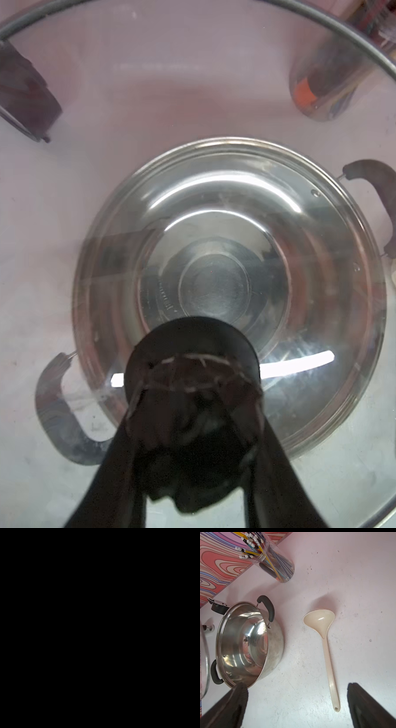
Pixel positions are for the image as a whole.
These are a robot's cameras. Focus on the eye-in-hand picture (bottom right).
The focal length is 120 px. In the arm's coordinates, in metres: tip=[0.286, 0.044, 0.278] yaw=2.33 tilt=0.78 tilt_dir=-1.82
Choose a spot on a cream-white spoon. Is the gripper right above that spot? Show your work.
Cream-white spoon: pixel (328, 656)
Where the gripper would land: (345, 658)
Gap right in the picture: about -0.047 m
Gap up in the picture: about 0.003 m
Picture right, in the arm's axes = (cos(yaw), sin(yaw)) = (cos(2.33), sin(2.33)) = (-0.688, 0.725)
Picture up, in the arm's axes = (-sin(yaw), cos(yaw)) = (-0.725, -0.688)
Move = gap right * picture right + gap up * picture up = -0.047 * (-0.688, 0.725) + 0.003 * (-0.725, -0.688) = (0.030, -0.036) m
Target = tip + move = (0.286, 0.044) + (0.030, -0.036) = (0.316, 0.008) m
Distance to move = sqrt(0.030^2 + (-0.036)^2) = 0.047 m
Lined up (within 0.02 m)? 0.047 >= 0.02, so no
